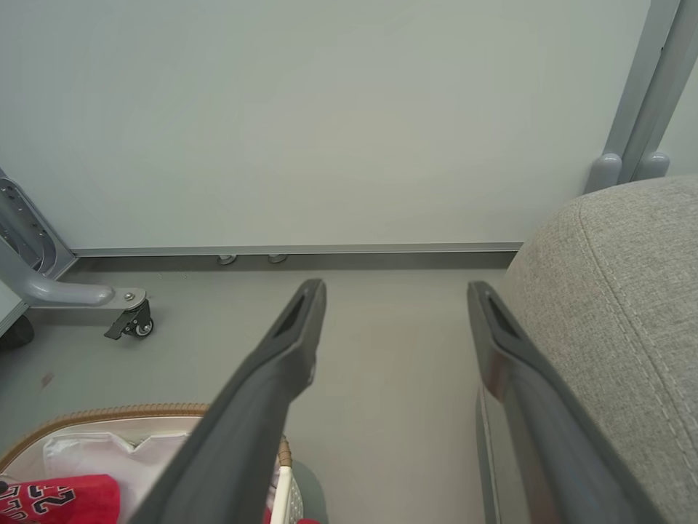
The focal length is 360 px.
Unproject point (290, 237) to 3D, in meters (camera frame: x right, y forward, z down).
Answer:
(-0.103, 0.645, -0.043)

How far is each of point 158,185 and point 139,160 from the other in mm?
45

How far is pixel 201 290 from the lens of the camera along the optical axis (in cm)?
71.7

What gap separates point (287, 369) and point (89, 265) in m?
0.93

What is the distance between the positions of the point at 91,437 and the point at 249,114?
1.384ft

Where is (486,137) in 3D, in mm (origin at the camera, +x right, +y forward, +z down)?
(190, 475, -173)

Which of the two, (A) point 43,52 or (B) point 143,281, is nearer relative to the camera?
(A) point 43,52

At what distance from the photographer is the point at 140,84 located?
0.49 meters

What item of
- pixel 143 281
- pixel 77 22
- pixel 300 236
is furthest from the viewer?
pixel 143 281

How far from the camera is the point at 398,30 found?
0.41m

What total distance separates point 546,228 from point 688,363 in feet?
0.48

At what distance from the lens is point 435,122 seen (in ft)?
1.55

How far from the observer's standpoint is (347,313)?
2.040ft

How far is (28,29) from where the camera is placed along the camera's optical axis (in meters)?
0.46

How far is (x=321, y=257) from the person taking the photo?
0.74 metres

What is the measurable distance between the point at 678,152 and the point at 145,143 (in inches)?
30.38

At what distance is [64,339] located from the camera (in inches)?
26.39

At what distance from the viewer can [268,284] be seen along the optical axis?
2.310 feet

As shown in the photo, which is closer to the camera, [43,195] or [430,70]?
[430,70]

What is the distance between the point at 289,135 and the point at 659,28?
0.47 metres

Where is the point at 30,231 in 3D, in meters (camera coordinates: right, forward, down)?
(-0.584, 0.686, -0.057)

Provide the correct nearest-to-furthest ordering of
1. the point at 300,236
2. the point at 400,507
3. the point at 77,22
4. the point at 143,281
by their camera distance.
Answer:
the point at 400,507 → the point at 77,22 → the point at 300,236 → the point at 143,281

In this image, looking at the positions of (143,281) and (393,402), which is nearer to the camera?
(393,402)
